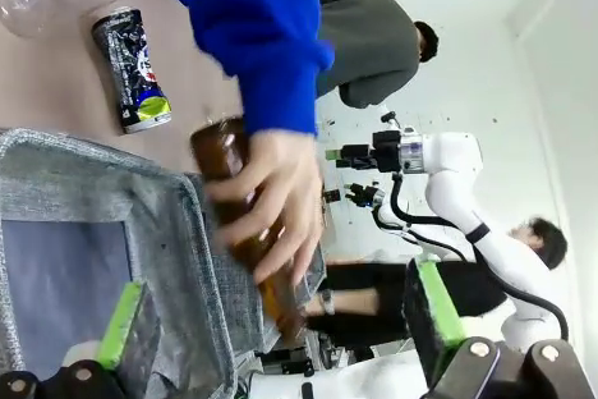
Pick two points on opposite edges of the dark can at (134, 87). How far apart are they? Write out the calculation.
Actual size ≈ 12.6 cm
Endpoints: (111, 13), (148, 128)
Size in pixels = √((148 - 111)² + (128 - 13)²) = 121 px
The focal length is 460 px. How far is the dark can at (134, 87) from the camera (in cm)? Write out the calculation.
Distance = focal length × actual size / size in pixels = 460 × 12.6 / 121 = 47.9 cm
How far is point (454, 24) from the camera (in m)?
3.81
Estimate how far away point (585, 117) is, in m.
2.68
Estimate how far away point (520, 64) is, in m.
3.61
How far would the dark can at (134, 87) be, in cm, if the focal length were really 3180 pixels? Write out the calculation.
Distance = focal length × actual size / size in pixels = 3180 × 12.6 / 121 = 331.1 cm
